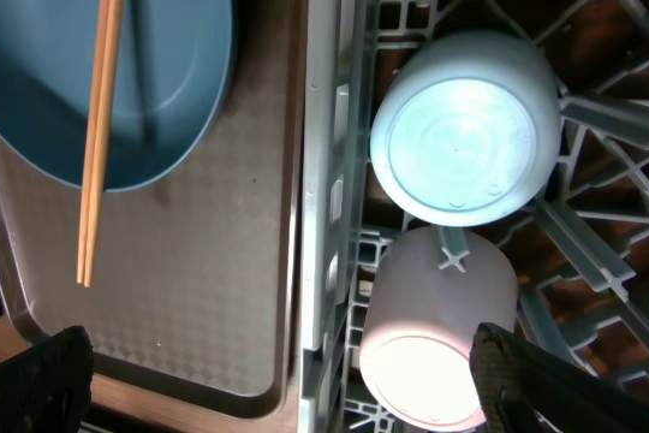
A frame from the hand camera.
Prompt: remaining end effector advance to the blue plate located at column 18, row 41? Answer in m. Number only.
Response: 0.224

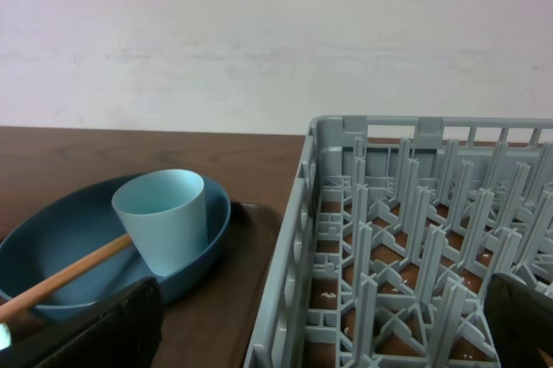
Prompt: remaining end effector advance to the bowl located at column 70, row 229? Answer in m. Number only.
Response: 0.218

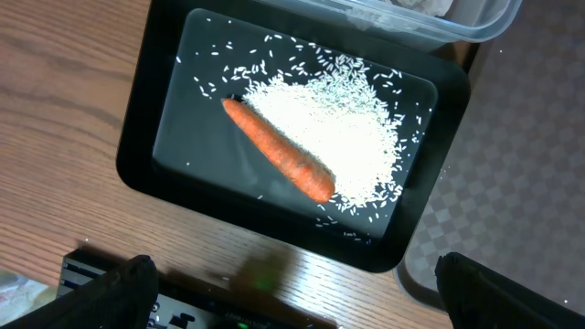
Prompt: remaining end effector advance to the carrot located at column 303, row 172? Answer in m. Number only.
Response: 0.163

